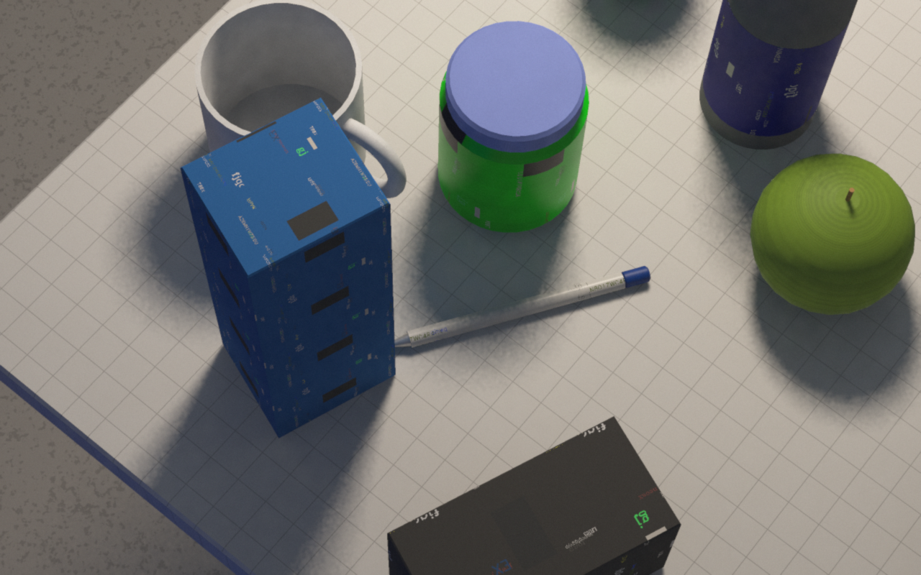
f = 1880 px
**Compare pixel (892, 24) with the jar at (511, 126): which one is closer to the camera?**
The jar at (511, 126)

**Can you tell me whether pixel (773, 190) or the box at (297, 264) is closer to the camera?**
The box at (297, 264)

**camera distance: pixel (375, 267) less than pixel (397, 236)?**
Yes

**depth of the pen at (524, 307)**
990 mm

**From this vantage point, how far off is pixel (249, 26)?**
989 mm

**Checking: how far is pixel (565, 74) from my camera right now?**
942 mm

